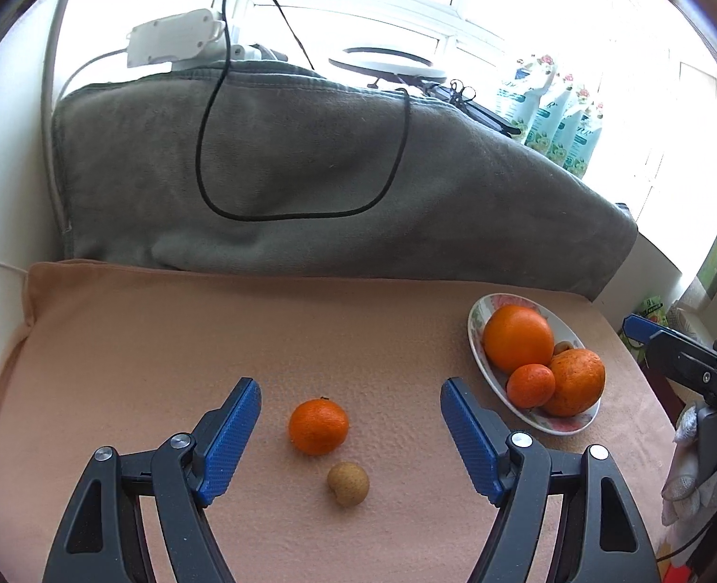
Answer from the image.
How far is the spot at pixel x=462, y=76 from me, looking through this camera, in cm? 43.8
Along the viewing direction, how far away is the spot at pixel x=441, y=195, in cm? 23.9
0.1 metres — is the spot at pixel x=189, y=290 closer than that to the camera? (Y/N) N
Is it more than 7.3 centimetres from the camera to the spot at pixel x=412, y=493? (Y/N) Y
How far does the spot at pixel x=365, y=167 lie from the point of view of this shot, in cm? 22.5
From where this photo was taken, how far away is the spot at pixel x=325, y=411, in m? 0.160
